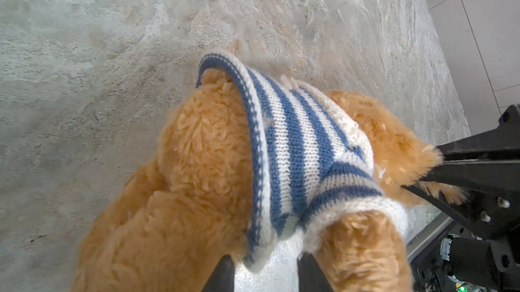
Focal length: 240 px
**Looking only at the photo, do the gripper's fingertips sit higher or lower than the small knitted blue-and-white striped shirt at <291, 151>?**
lower

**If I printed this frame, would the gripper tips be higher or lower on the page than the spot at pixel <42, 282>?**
higher

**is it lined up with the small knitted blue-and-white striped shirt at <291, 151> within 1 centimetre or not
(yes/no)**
no

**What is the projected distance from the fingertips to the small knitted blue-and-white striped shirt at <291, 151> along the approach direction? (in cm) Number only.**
4.5

